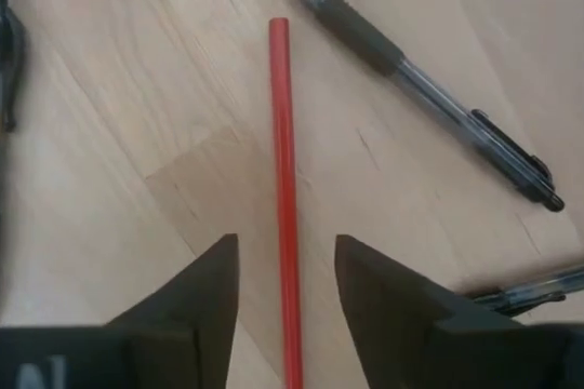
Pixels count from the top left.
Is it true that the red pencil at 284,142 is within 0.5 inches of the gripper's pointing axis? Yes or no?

No.

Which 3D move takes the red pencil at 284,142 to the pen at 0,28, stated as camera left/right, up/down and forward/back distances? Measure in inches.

Left: 4.1 inches, up: 1.6 inches and back: 0.3 inches.

